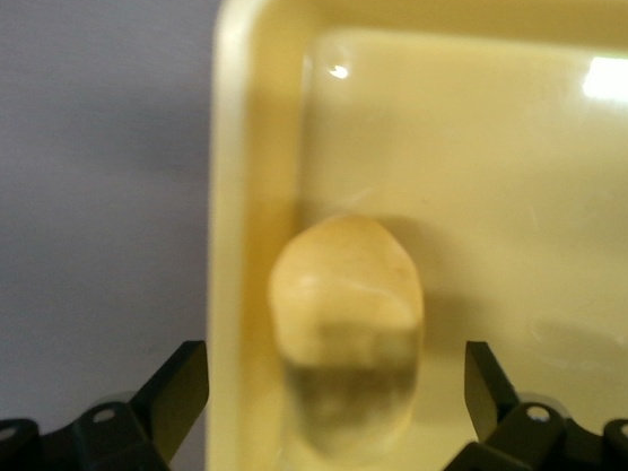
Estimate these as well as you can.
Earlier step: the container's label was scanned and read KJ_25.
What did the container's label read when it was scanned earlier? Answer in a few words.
KJ_25

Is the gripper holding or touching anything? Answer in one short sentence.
No, the gripper does not appear to be holding anything.

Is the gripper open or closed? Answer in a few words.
It is open.

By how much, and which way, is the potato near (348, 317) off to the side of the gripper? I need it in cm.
right 0.4 centimeters

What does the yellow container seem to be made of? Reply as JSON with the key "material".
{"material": "plastic"}

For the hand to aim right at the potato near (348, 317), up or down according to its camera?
up

